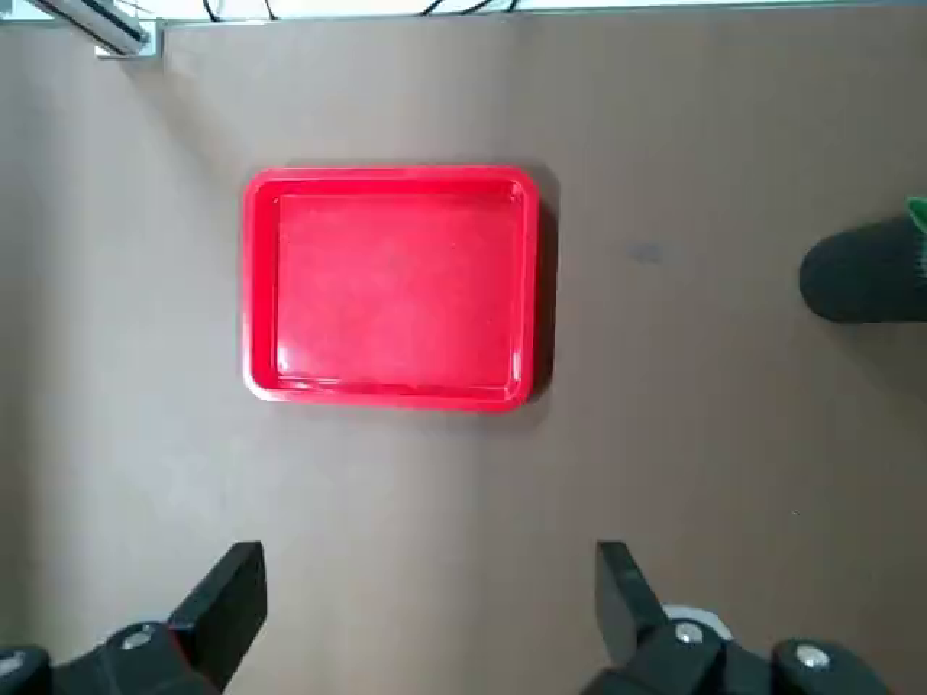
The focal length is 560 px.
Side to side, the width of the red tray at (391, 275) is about 33 cm.
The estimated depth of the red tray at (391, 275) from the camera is 65 cm.
